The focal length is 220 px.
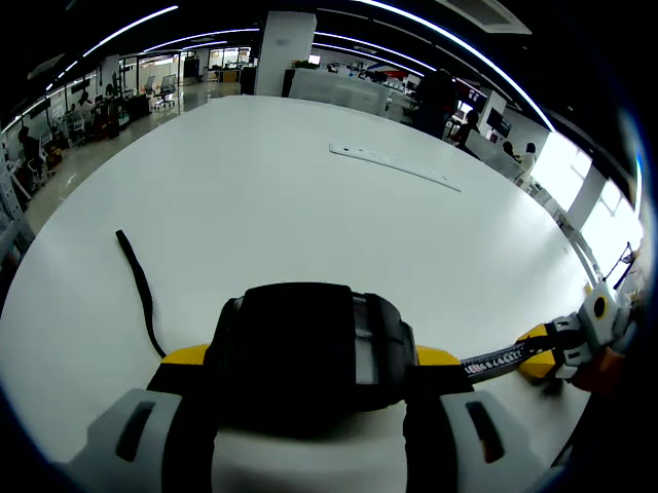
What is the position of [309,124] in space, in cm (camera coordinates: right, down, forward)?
(-2.7, -30.3, 46.1)

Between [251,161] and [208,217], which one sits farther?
[251,161]

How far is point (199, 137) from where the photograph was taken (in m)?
0.33

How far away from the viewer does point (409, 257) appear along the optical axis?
20.7 centimetres

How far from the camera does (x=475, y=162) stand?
0.72 m

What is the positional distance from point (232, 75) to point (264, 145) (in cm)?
555.1

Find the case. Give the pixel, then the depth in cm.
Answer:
[308,348], 5.6 cm

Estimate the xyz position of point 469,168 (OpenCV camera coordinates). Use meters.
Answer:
(0.518, -0.282, 0.585)

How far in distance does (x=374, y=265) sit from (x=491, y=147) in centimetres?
178.5

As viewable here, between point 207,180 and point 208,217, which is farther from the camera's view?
point 207,180

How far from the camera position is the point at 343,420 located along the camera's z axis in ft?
0.33

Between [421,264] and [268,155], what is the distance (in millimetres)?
260

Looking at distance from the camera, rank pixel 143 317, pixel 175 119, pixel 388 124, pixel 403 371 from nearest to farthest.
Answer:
pixel 403 371
pixel 143 317
pixel 175 119
pixel 388 124

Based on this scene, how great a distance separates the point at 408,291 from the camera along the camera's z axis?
0.18 m

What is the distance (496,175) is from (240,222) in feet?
3.72

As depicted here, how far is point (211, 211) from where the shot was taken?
196mm

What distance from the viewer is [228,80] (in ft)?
11.97

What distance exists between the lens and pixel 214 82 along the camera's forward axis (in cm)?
361.0
